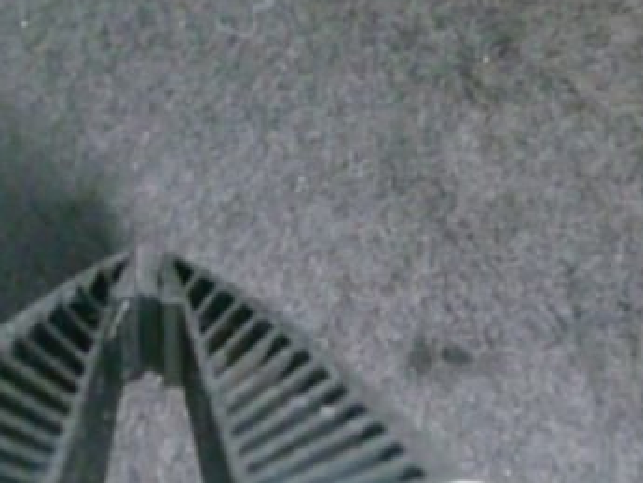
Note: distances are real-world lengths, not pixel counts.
Going straight from the spot at (459, 97) to the spot at (461, 303) covers 0.035 m.
From where the picture was taken, the spot at (461, 303) is about 0.147 m away.
The distance between the lens and the spot at (472, 401) is 0.146 m.
By my estimate, the spot at (116, 15) is 0.132 m from the camera.
